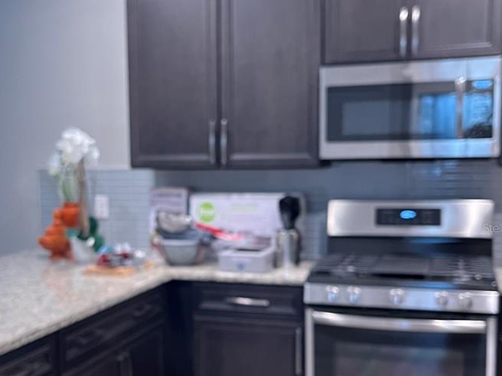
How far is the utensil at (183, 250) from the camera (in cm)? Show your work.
Edges: (157, 248), (209, 248)
Actual size ≈ 26.5 cm
Apparent size = 209 - 157 = 52 px
Focal length ≈ 690 px
Depth = focal length · actual size / apparent size = 690 · 26.5 / 52 = 351.6 cm
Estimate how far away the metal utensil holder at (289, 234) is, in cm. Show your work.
Edges: (289, 194), (289, 264)
Actual size ≈ 34.1 cm
Apparent size = 264 - 194 = 70 px
Depth = focal length · actual size / apparent size = 690 · 34.1 / 70 = 336.1 cm
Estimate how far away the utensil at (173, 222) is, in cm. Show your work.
Edges: (155, 222), (192, 226)
Actual size ≈ 18.8 cm
Apparent size = √((192 - 155)² + (226 - 222)²) = 37 px
Depth = focal length · actual size / apparent size = 690 · 18.8 / 37 = 350.6 cm
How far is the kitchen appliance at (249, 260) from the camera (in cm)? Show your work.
Edges: (217, 261), (274, 258)
Actual size ≈ 27.8 cm
Apparent size = √((274 - 217)² + (261 - 258)²) = 57 px
Depth = focal length · actual size / apparent size = 690 · 27.8 / 57 = 336.5 cm
